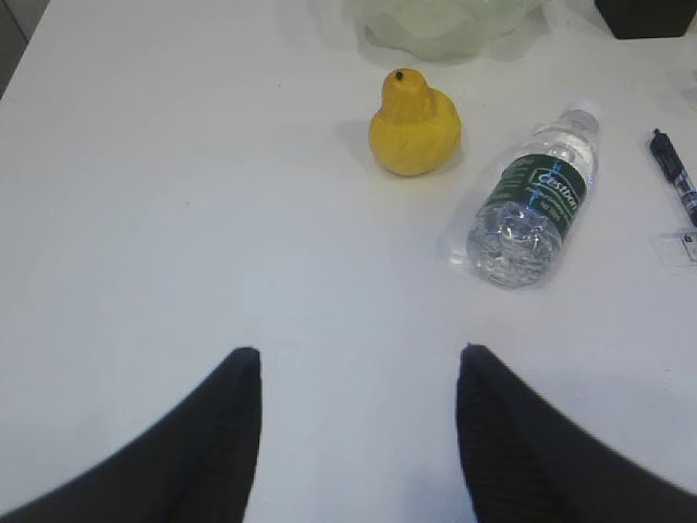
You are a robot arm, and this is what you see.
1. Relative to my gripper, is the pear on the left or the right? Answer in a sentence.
I'm going with right.
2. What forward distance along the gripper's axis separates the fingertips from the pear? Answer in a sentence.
The pear is 31 cm ahead.
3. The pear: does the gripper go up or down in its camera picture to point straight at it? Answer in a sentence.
Go up to aim at the pear.
